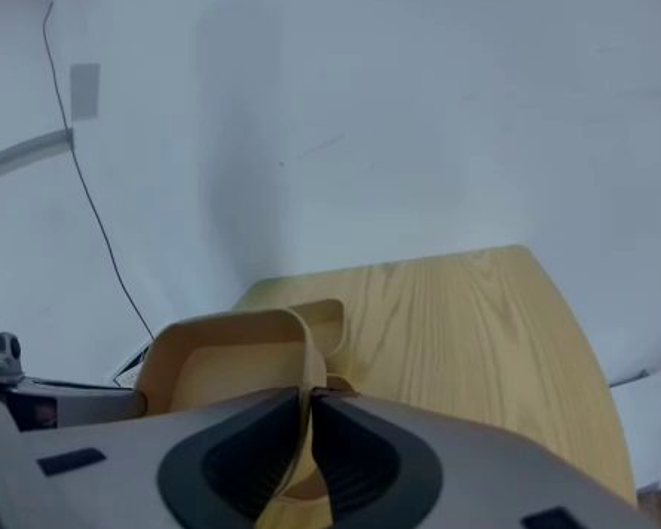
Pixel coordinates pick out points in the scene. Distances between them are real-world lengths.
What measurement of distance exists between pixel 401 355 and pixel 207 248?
56.6cm

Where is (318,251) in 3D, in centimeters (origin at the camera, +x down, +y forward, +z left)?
(-2.7, 47.2, 2.5)

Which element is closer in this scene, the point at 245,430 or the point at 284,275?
the point at 245,430

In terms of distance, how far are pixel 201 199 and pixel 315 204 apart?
30.7 centimetres

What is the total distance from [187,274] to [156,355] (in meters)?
0.632

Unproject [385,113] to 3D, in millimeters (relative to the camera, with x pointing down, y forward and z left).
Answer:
(-228, 307, -87)

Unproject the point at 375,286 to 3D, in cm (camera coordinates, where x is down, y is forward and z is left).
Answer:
(3.6, 38.2, -7.7)

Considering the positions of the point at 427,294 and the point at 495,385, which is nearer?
the point at 495,385

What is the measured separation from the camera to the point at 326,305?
0.317 metres

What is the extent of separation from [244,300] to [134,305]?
1.582ft

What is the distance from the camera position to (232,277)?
60.1 centimetres

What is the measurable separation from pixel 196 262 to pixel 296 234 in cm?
38.2

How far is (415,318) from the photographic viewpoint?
0.285 m

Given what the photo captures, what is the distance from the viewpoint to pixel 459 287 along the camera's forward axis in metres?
0.303

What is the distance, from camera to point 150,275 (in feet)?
2.177

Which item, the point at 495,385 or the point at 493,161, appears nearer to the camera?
the point at 495,385

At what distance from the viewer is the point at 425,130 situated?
0.302 metres

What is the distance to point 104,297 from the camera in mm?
509

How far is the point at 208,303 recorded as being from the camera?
0.721m

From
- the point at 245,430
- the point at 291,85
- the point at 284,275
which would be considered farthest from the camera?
the point at 284,275

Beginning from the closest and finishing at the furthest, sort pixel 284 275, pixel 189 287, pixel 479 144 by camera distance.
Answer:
pixel 479 144 → pixel 284 275 → pixel 189 287

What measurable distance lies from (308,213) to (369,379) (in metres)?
0.318

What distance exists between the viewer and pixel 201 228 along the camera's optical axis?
54.3 cm
